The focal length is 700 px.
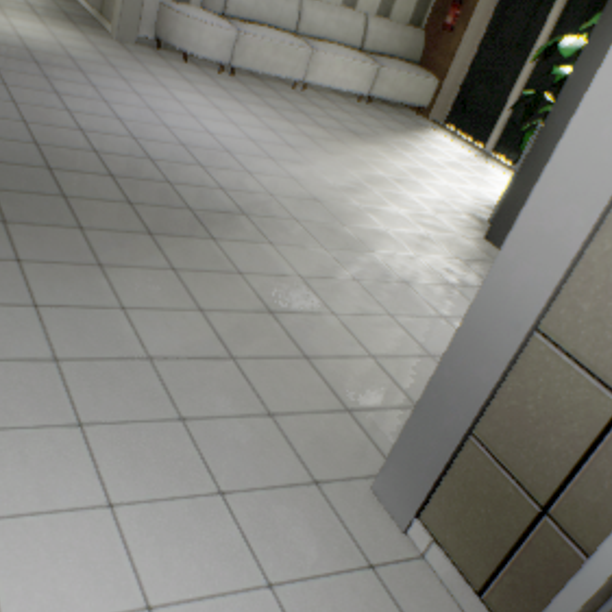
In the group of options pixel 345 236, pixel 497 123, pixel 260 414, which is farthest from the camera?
pixel 497 123

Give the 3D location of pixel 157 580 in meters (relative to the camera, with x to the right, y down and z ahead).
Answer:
(-0.55, 1.01, 2.40)

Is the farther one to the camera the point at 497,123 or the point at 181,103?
the point at 497,123

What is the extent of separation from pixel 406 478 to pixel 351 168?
18.2ft

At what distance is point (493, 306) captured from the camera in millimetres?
2782

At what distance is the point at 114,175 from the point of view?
572cm

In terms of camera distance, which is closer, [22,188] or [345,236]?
[22,188]

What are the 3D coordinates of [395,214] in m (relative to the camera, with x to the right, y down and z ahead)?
(0.83, -0.84, 7.23)

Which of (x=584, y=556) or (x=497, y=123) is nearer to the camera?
(x=584, y=556)

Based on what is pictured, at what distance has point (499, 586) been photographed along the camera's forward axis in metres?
2.69

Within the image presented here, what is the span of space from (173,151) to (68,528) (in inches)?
190

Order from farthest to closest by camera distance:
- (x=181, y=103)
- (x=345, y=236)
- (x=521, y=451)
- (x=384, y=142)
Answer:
(x=384, y=142)
(x=181, y=103)
(x=345, y=236)
(x=521, y=451)

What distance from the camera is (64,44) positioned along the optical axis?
8910mm

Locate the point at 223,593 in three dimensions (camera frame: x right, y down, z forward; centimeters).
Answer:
(-31, 108, 245)

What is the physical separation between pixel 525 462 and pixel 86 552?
167cm

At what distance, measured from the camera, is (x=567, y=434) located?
8.24 ft

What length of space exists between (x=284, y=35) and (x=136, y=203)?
6.06 m

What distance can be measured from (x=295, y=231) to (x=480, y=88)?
6799 mm

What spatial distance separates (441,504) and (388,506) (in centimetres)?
30

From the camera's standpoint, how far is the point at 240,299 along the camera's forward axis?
4.57 metres

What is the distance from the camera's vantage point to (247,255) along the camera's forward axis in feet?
17.1

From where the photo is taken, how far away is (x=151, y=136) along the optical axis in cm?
690

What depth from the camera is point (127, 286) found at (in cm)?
422
